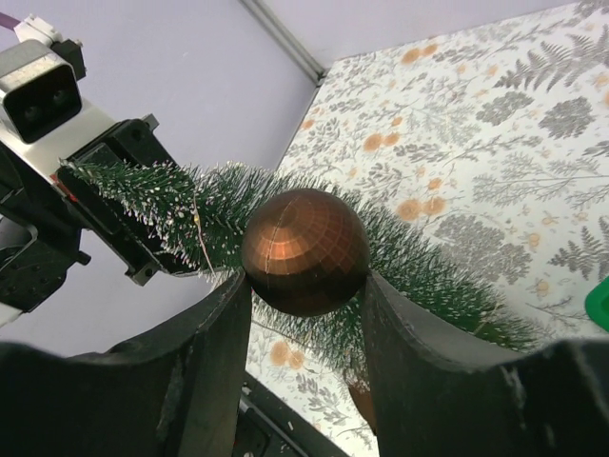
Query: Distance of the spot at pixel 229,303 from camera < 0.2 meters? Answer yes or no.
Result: Yes
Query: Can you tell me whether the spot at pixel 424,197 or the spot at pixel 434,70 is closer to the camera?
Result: spot at pixel 424,197
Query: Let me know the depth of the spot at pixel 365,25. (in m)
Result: 0.758
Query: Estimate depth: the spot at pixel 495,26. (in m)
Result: 0.617
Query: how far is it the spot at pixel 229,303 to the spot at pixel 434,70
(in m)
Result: 0.685
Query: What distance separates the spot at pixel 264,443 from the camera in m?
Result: 0.532
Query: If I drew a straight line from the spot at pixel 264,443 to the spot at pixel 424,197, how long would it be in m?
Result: 0.427
